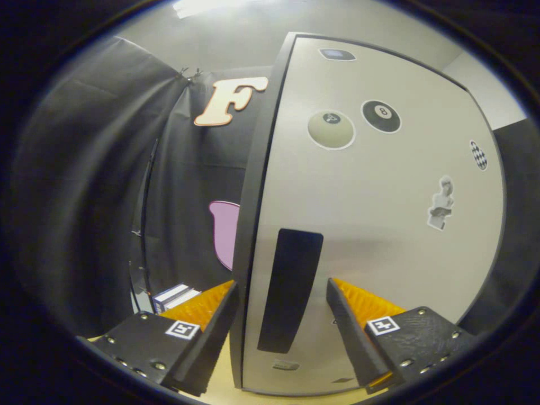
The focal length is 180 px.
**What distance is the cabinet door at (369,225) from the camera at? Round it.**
0.14 metres

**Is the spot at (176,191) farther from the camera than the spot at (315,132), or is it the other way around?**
the spot at (176,191)

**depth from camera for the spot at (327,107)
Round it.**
0.15 metres

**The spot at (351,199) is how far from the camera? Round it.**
0.14 metres

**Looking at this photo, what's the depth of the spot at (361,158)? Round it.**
0.14 metres

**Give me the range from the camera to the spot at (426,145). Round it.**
0.13 metres

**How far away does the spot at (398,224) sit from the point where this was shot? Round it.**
0.13 metres

